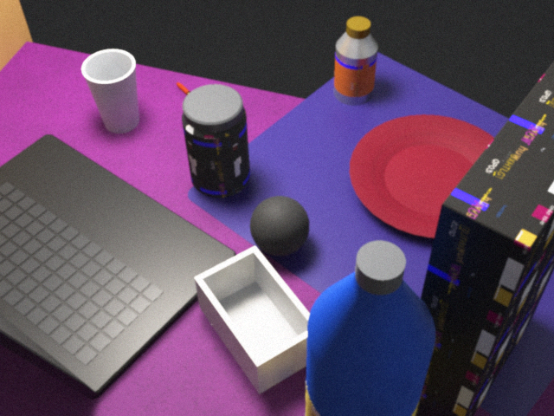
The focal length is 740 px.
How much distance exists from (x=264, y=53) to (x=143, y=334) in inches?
76.18

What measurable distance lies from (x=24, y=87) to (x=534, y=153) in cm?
76.7

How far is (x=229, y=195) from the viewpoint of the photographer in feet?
2.933

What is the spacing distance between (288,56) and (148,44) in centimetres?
49.9

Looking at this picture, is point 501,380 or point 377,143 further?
point 377,143

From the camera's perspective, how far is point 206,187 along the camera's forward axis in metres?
0.884

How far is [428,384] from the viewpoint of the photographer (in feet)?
2.052

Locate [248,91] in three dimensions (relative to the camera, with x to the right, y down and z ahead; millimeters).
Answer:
(-40, -161, 1028)

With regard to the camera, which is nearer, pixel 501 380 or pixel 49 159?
pixel 501 380

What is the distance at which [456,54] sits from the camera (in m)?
2.559

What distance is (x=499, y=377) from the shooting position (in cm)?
73.9

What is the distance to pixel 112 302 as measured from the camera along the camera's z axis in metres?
0.791

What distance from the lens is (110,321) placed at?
0.778 m

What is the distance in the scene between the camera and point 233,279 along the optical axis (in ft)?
2.592

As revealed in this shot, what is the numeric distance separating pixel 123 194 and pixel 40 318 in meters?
0.184

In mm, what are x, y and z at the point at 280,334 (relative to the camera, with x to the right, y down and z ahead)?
(4, 132, 773)

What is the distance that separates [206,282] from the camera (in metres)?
0.766

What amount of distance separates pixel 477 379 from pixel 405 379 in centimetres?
11.6

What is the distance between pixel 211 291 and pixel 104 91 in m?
0.302

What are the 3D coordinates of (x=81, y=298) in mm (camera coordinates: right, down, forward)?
(-208, 96, 795)
